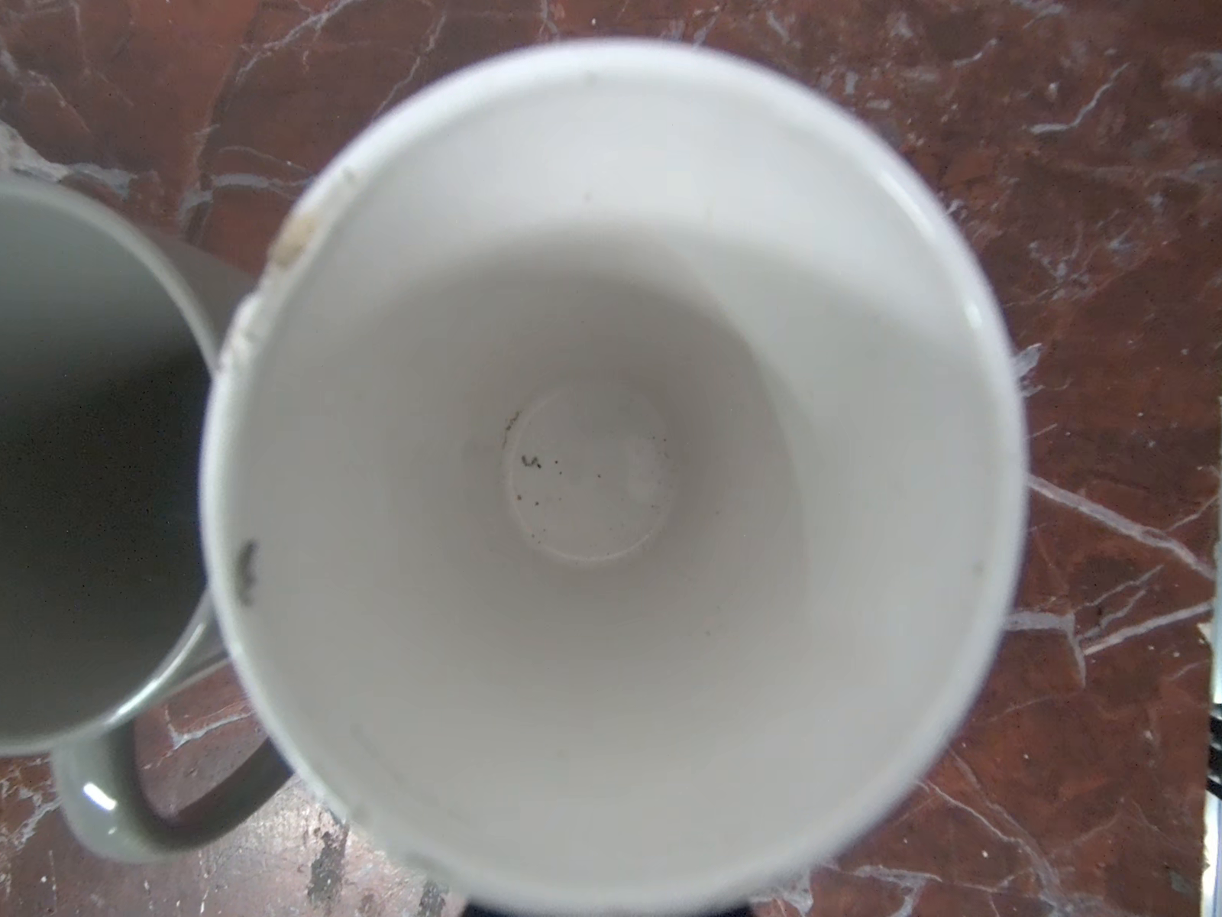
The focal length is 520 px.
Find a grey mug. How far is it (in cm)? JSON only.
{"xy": [55, 316], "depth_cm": 10.0}
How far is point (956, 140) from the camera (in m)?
0.173
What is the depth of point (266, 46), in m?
0.187
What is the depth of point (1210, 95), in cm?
16.8
